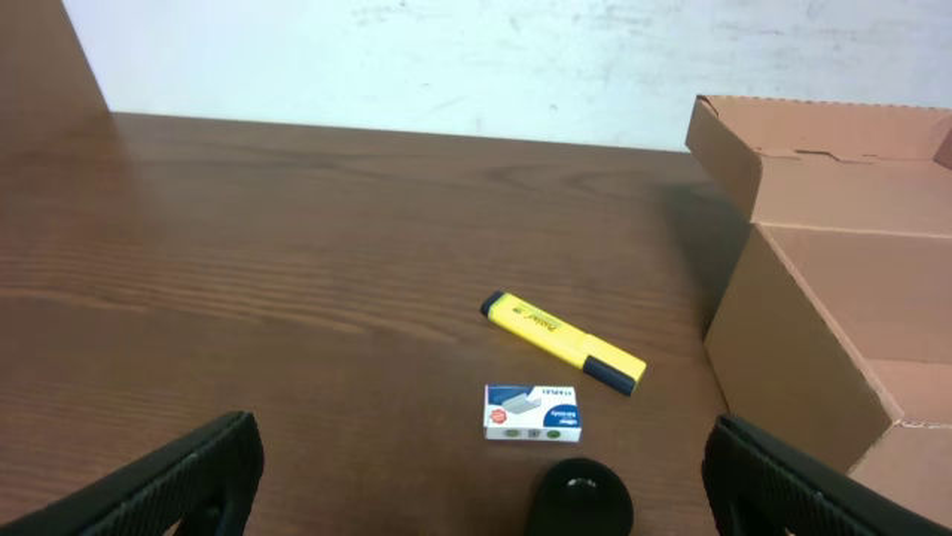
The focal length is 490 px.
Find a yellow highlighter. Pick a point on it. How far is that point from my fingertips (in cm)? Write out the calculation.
Where the fingertips would meet: at (475, 440), depth ~ 9.5 cm
Yellow highlighter: at (589, 355), depth ~ 30.6 cm
Ahead = object depth - fingertip depth = 30.6 - 9.5 = 21.1 cm
Right of the fingertips ~ 7.0 cm
Down from the fingertips ~ 2.1 cm
Distance = sqrt(ahead**2 + right**2 + down**2) = sqrt(21.1**2 + 7.0**2 + 2.1**2) = 22.3 cm
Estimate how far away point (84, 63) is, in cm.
59.7
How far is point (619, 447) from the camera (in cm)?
27.1
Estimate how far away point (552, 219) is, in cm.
45.9
